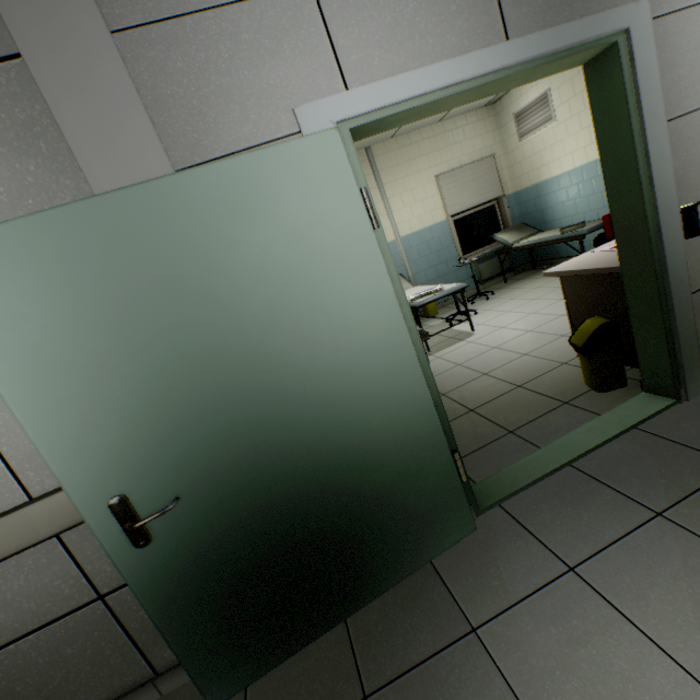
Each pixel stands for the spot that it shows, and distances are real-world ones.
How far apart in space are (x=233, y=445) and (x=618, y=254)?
96.5 inches

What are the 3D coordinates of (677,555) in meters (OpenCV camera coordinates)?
(1.33, 0.83, 1.42)

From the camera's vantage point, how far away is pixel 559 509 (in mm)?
1815

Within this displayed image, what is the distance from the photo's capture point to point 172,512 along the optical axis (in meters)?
1.35

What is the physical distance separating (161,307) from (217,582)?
1.13 meters

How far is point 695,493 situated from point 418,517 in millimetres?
1280

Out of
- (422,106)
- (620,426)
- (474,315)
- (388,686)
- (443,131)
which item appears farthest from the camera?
(443,131)

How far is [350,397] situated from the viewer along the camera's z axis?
1.53 m

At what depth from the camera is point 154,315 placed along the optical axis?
1.25m

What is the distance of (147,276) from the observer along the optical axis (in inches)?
48.5

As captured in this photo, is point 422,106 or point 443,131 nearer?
point 422,106

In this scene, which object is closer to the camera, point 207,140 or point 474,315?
point 207,140

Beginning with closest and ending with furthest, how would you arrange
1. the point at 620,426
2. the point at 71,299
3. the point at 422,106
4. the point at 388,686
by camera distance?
the point at 71,299 → the point at 388,686 → the point at 422,106 → the point at 620,426

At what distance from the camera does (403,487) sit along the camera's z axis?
1.67 metres

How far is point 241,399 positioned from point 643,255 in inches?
92.2

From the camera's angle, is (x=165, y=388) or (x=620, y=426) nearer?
(x=165, y=388)

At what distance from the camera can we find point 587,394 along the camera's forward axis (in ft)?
8.65

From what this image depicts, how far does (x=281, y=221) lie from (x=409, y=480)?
1.29 m

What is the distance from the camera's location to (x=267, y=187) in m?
1.33

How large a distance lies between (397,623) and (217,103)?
232 centimetres

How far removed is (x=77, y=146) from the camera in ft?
4.14

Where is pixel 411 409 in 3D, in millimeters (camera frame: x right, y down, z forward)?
(290, 279, 1641)

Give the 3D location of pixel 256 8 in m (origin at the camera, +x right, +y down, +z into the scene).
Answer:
(-0.36, -1.32, 1.35)
